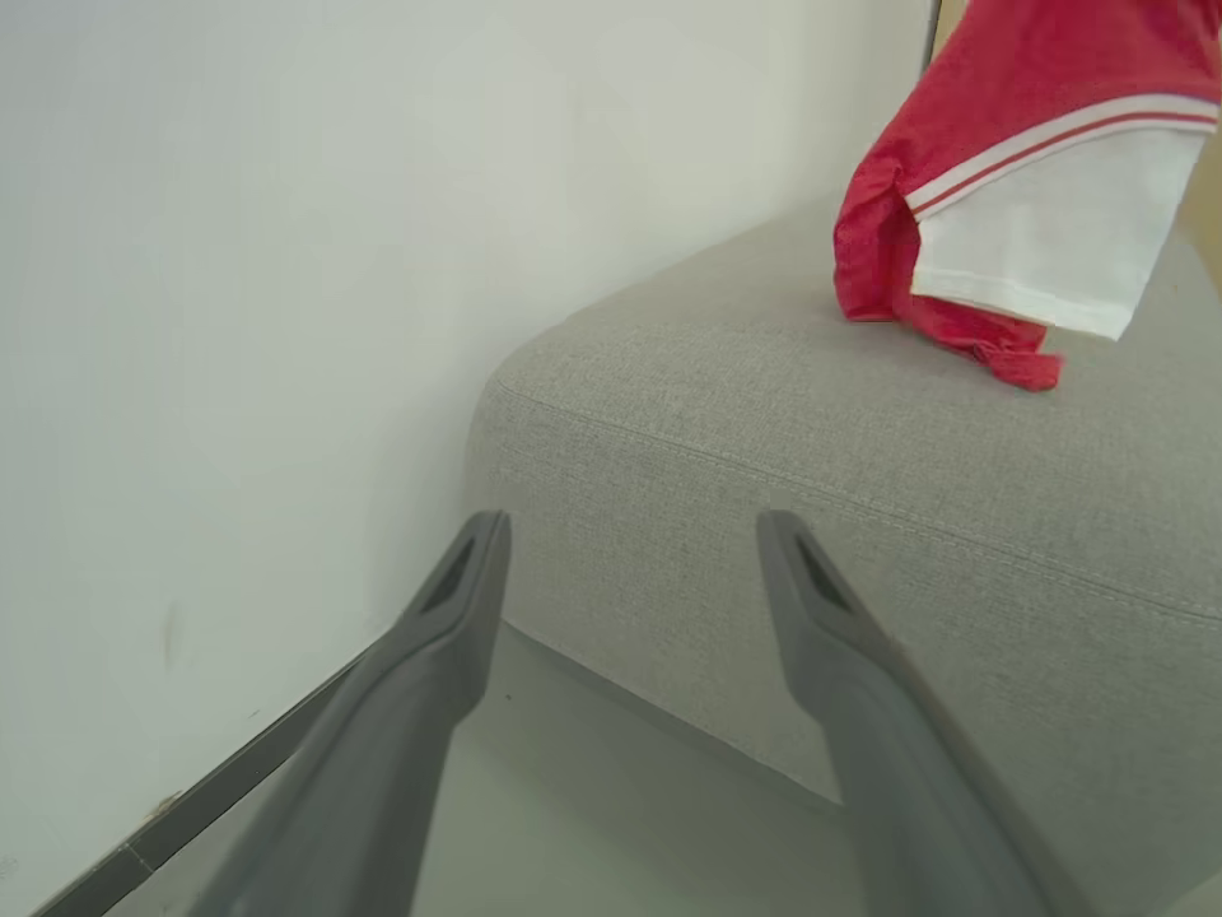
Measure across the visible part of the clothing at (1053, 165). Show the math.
Actual size ≈ 14.9 cm
Edges: (906, 101), (1171, 216)
Size in pixels = √((1171 - 906)² + (216 - 101)²) = 289 px
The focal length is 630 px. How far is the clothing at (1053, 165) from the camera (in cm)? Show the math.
Distance = focal length · actual size / size in pixels = 630 · 14.9 / 289 = 32.5 cm
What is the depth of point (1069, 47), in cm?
30.6
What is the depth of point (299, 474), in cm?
47.6
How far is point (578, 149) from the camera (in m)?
0.606
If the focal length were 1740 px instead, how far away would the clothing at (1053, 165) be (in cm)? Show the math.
Distance = focal length · actual size / size in pixels = 1740 · 14.9 / 289 = 89.7 cm
